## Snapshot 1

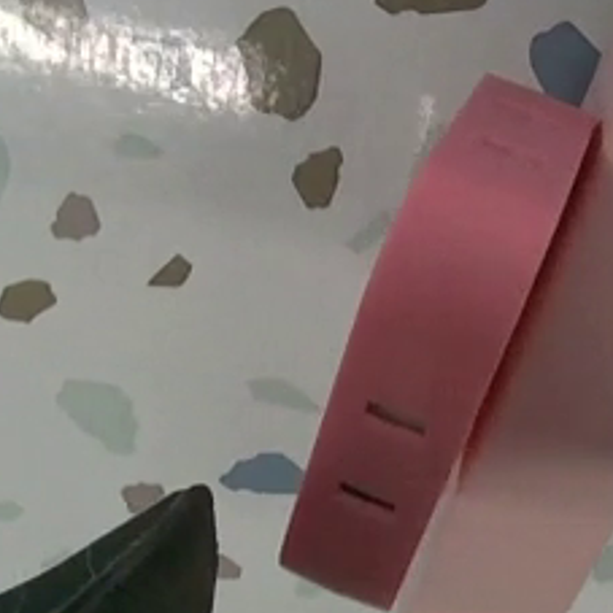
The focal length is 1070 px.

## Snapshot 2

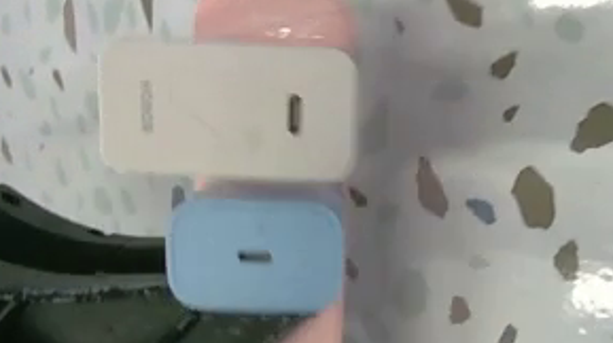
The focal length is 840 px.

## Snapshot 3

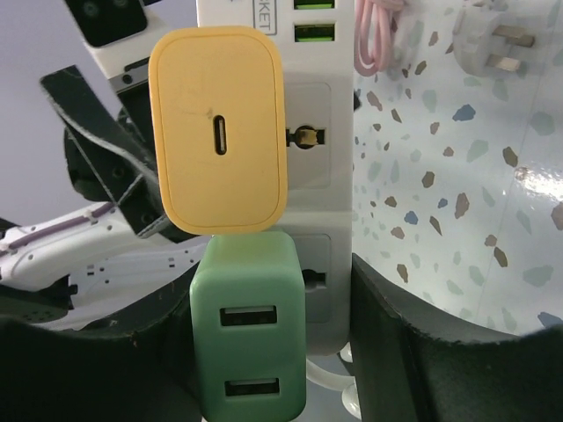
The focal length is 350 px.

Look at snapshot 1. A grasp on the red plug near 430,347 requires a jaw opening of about 1.7 centimetres.
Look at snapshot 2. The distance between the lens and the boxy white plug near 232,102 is 18.5 centimetres.
